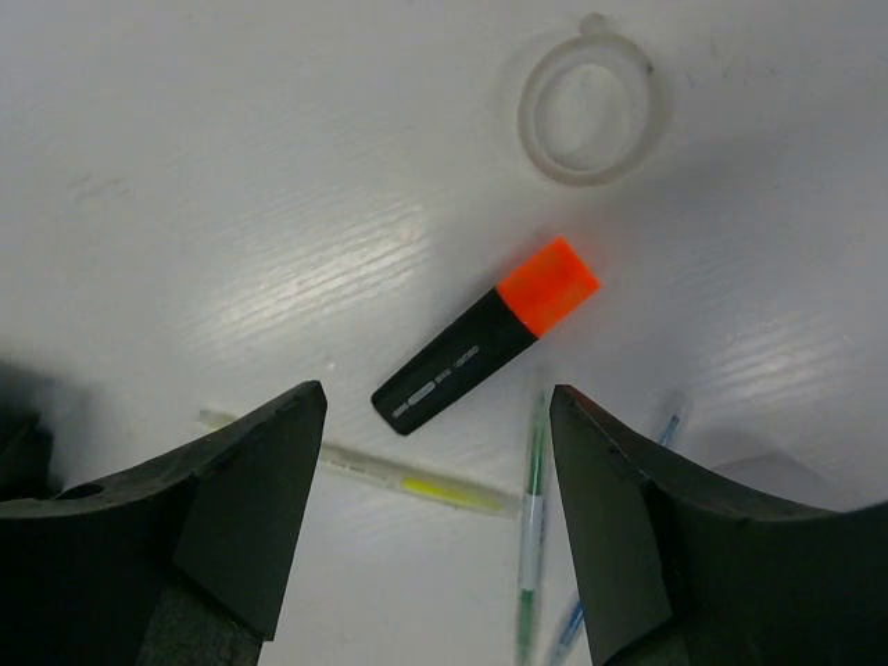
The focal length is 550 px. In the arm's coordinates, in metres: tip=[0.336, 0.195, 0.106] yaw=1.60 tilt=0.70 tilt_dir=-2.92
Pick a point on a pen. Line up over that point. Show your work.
Pen: at (534, 493)
Where the gripper would land: (470, 344)
Error right in the picture ~ 0.028 m
Error up in the picture ~ -0.069 m
Picture right, in the arm's axes = (cos(yaw), sin(yaw)) = (cos(1.60), sin(1.60)) = (-0.029, 1.000)
Picture up, in the arm's axes = (-sin(yaw), cos(yaw)) = (-1.000, -0.029)
Move = error right * picture right + error up * picture up = 0.028 * (-0.029, 1.000) + (-0.069) * (-1.000, -0.029) = (0.068, 0.030) m
Target = tip + move = (0.336, 0.195) + (0.068, 0.030) = (0.404, 0.225) m
Distance to move = sqrt(0.068**2 + 0.030**2) = 0.074 m
Lined up before moving (within 0.02 m)? 0.074 >= 0.02, so no
